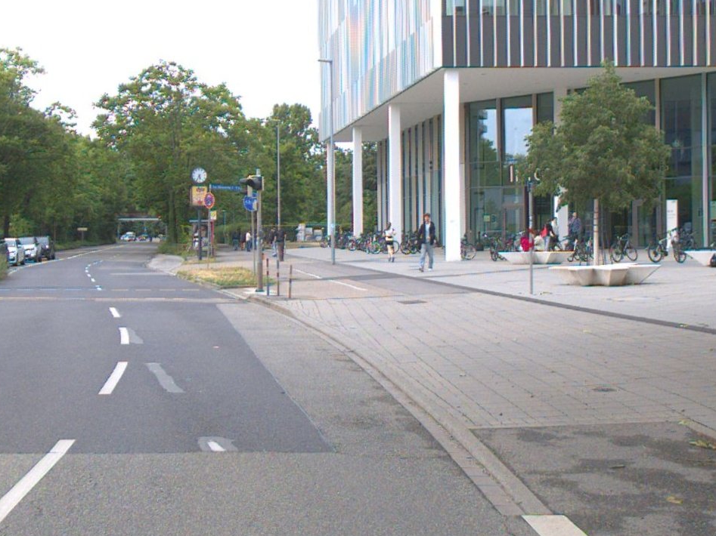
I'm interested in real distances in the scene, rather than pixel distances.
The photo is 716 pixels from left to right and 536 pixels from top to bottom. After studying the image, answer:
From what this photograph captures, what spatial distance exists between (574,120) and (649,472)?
103ft

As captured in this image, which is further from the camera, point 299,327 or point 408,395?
point 299,327

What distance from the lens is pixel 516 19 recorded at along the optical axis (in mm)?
54117

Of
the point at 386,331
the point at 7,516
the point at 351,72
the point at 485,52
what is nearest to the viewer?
the point at 7,516

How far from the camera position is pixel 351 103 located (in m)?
78.6

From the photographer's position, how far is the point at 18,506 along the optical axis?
676cm

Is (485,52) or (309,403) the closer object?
(309,403)

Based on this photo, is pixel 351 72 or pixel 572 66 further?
pixel 351 72

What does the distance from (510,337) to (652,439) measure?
8094mm

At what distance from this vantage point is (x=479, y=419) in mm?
10077

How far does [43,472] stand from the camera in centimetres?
776

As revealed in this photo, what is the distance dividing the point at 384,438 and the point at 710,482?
8.21ft

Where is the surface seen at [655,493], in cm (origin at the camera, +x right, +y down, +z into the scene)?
(174, 127, 738)

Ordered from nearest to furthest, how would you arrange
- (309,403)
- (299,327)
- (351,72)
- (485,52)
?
1. (309,403)
2. (299,327)
3. (485,52)
4. (351,72)

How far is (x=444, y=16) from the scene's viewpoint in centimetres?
5370

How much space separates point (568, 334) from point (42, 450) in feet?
33.0

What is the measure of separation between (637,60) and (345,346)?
41.1m

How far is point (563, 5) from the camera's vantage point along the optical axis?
179 feet

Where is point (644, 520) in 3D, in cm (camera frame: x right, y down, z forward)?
(154, 130, 676)

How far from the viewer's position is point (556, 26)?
5440 centimetres

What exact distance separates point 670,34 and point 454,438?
48770 millimetres

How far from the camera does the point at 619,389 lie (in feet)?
37.9

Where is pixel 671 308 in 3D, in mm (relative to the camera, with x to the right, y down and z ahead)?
(5120, 626, 20439)
